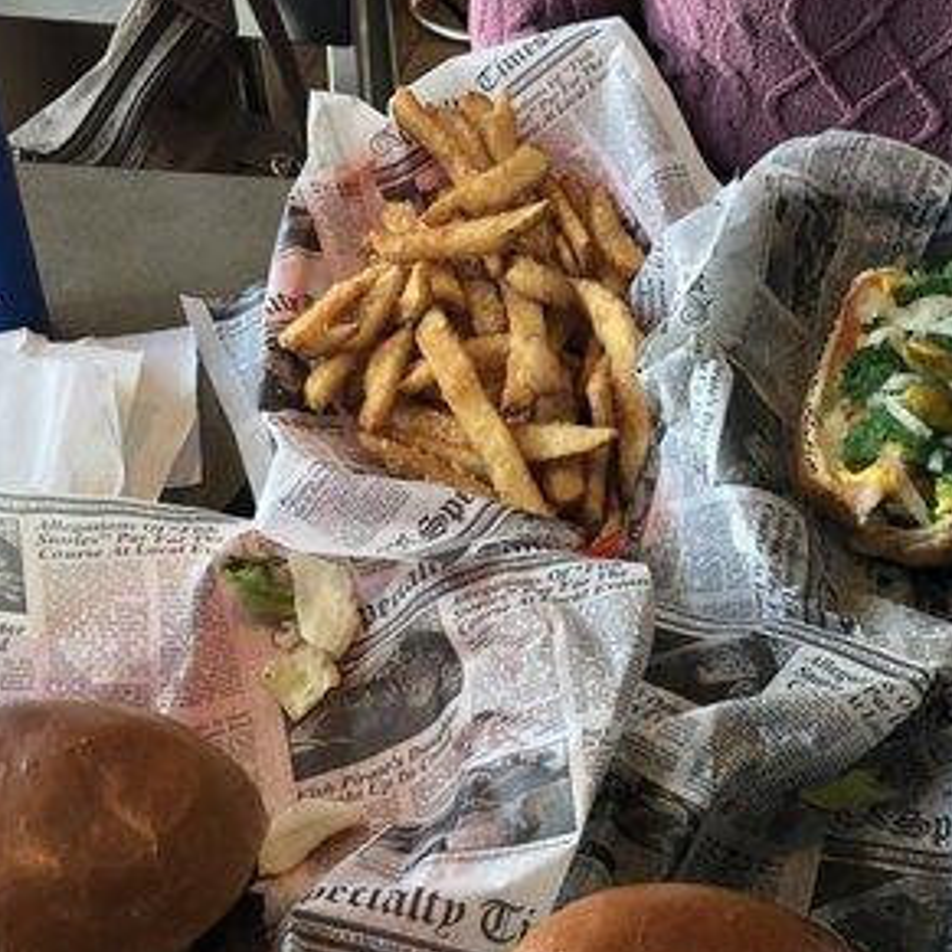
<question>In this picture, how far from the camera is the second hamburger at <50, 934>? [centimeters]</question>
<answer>58.1 centimeters.</answer>
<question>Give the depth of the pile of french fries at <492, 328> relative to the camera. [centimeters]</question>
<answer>84.5 centimeters.</answer>
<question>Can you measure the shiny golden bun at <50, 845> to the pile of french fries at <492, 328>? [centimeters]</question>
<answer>32.1 centimeters.</answer>
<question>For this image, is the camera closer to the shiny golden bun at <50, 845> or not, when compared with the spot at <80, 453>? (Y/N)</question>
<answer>Y.</answer>
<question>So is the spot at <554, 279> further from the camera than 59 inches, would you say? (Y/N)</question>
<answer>N.</answer>
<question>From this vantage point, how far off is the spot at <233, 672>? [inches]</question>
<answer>28.0 inches.</answer>
